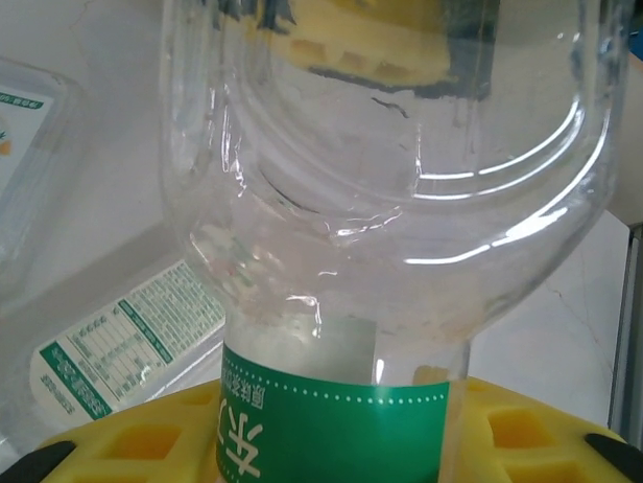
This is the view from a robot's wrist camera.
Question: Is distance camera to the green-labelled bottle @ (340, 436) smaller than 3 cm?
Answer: no

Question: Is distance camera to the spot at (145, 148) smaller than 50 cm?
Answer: yes

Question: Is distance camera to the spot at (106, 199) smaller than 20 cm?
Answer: no

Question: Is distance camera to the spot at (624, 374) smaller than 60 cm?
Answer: yes

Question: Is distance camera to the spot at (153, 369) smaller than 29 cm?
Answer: yes

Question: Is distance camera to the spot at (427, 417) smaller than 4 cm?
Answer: no

